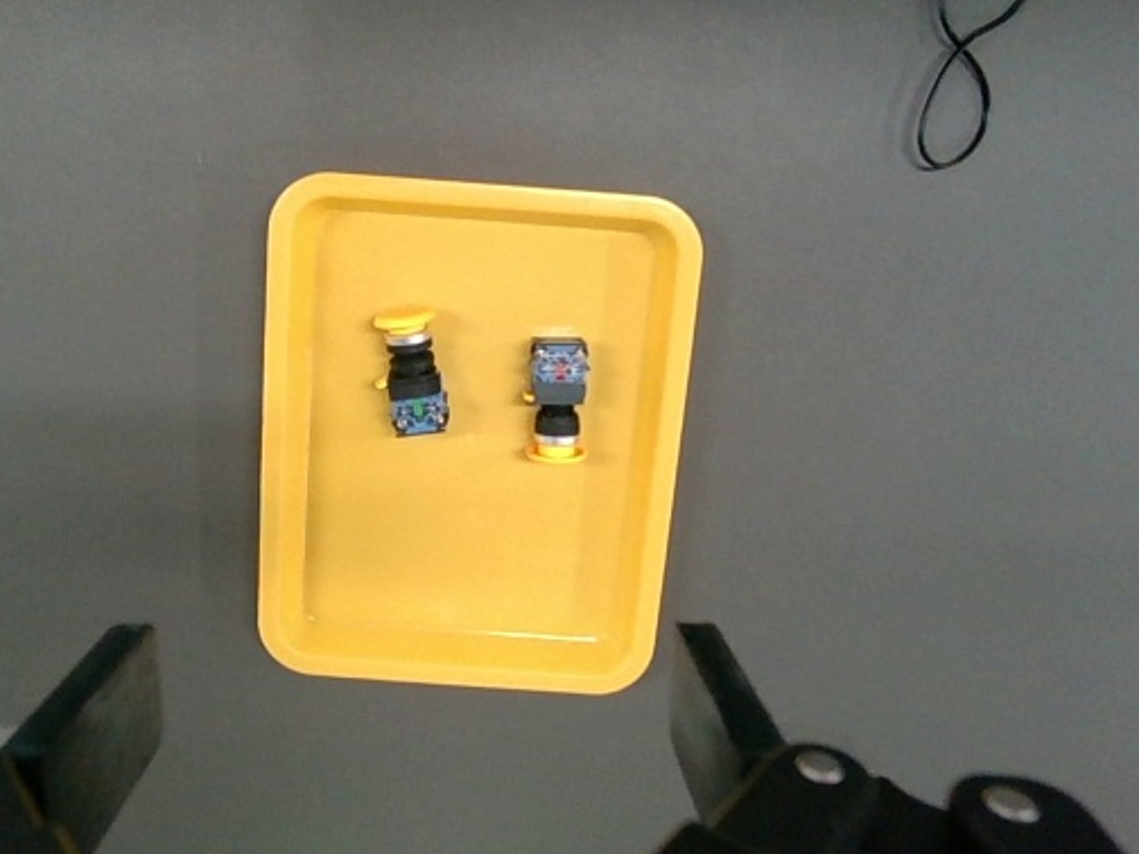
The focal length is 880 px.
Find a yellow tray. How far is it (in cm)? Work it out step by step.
Pixel: (441, 556)
Edges: (453, 684), (490, 186)
Size in the image = √((490 - 453)² + (684 - 186)²) = 499 px
Physical size ≈ 33.3 cm
Depth = focal length · physical size / size in the image = 880 · 33.3 / 499 = 58.7 cm
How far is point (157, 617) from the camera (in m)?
0.614
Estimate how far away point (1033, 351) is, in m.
0.567
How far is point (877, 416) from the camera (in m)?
0.577
